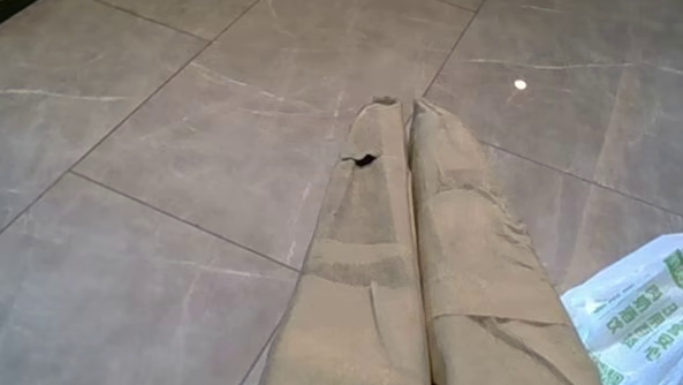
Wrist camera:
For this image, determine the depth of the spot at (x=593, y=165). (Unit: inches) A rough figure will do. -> Close to 50 inches.
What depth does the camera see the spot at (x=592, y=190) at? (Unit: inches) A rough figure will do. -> Looks like 48 inches.
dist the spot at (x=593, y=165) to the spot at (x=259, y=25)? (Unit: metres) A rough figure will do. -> 0.67 metres
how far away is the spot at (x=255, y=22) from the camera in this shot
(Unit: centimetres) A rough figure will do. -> It's 146 centimetres away.
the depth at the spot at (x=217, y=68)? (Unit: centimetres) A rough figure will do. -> That's 134 centimetres.
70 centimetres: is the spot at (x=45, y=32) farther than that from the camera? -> yep
